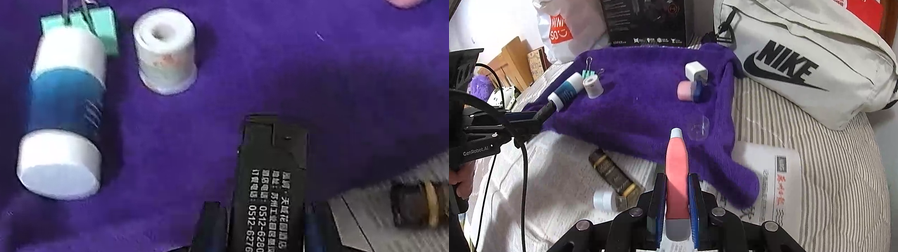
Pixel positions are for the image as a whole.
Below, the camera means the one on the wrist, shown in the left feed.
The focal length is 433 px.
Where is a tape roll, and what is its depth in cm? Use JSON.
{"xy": [166, 49], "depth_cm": 19.9}
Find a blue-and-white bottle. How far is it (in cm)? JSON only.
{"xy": [64, 109], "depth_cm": 16.9}
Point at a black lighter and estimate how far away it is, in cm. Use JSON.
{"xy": [266, 229], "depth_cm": 11.4}
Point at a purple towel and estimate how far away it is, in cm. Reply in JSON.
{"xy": [272, 11], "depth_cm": 26.3}
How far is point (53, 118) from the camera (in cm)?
16.5
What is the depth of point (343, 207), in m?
0.198
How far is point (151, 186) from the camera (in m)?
0.186
